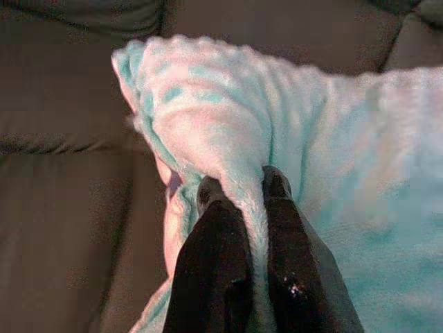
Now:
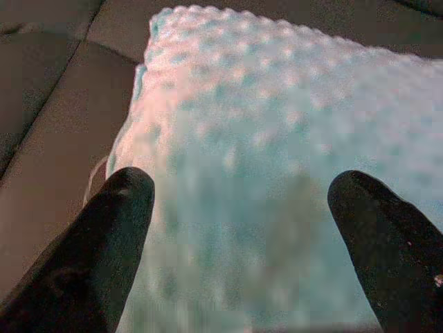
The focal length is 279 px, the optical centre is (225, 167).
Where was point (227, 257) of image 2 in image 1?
hidden
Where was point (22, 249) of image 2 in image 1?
[135, 299]
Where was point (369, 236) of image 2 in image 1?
on the gripper
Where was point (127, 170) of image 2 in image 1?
on the gripper
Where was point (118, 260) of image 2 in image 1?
on the gripper
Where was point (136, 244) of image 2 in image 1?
on the gripper
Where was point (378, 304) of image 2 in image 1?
on the gripper
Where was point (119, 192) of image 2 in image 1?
on the gripper
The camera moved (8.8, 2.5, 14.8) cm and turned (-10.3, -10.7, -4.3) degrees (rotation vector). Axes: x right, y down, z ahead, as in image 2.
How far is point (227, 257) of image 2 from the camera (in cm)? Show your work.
In image 1: hidden, so can't triangulate
Depth by eye ≈ 12.1 cm
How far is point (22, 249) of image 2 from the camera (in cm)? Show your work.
In image 1: (135, 299)
Lens distortion: small
Without the rotation = (135, 299) rotated by (10.3, 10.7, 4.3) degrees = (187, 233)
Parallax in x = 187 - 22 = 165 px
Pixels from centre = 187 - 225 = -38 px
Depth = (focal length · move right - pixels from centre · move ahead) / parallax = (279 · 8.8 - (-38) · 14.8) / 165 = (2455.2 - (-562.4)) / 165 = 3017.6 / 165 = 18.3 cm
